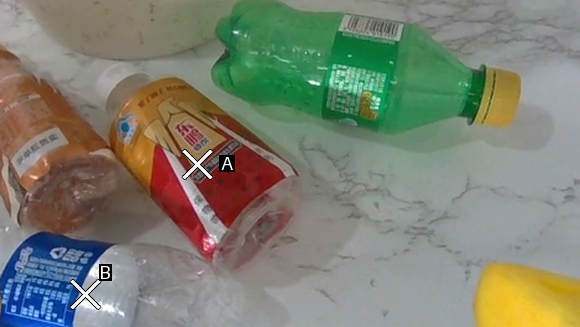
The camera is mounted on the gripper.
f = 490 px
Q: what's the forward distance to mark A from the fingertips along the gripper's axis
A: around 12.2 cm
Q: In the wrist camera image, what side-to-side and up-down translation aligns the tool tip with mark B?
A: left 6.1 cm, down 8.2 cm
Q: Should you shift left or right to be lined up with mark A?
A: left
